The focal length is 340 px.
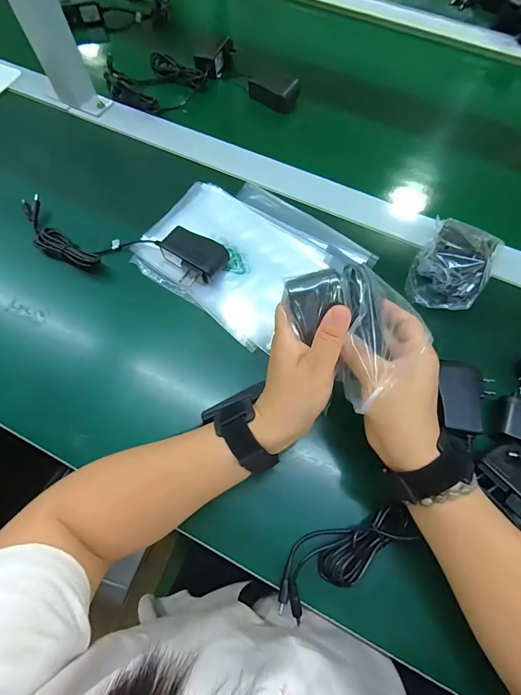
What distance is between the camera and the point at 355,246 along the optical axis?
0.43 m

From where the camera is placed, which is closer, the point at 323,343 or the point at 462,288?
the point at 323,343

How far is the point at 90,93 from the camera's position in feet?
1.67

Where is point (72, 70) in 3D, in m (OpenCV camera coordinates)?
(-0.265, -0.389, 0.482)

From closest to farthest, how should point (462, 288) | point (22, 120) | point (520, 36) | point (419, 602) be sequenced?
point (419, 602) < point (462, 288) < point (22, 120) < point (520, 36)

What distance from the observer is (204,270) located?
0.38m

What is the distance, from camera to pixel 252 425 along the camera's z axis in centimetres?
26.6

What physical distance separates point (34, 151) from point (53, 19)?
0.664ft

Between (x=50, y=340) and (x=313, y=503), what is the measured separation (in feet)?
2.49

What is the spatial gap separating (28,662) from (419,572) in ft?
0.96

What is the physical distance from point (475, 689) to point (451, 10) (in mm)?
1004

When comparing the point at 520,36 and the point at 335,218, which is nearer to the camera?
the point at 335,218

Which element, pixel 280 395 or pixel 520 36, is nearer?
pixel 280 395

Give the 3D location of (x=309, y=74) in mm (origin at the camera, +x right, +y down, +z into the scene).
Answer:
(107, -591, 742)

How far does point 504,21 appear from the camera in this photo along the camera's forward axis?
602mm

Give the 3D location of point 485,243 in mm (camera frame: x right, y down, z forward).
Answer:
(255, -118, 387)

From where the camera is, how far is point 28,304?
29.91 inches

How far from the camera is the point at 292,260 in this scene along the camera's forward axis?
416 mm

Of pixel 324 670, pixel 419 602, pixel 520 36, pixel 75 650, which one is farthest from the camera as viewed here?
pixel 520 36

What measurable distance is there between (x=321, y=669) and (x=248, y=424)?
168mm

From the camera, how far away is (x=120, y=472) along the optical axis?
0.27 m

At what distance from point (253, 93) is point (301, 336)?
470 mm

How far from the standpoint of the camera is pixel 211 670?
188 mm
